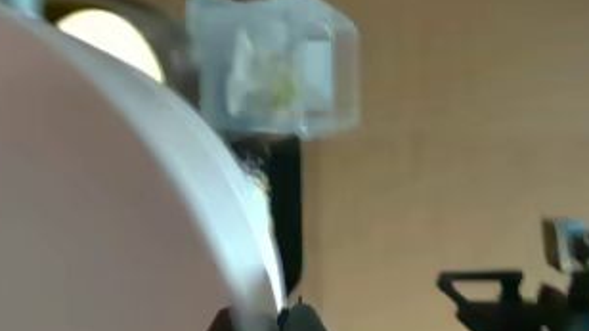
### does the camera sit more than 2000 millimeters from the surface at 570,54
no

### What's the distance to the surface at 461,198 from the camera position, in millimetres?
about 1042 millimeters

### Measure how far the surface at 310,6 and the surface at 538,222 are from each other. Give it in millimetres.
about 645 millimeters

### Would you say the surface at 538,222 is behind the surface at 264,71, depth-wise, from the camera's view?
yes

### Compared with the surface at 406,110, is the surface at 274,125 closer to the camera?
yes

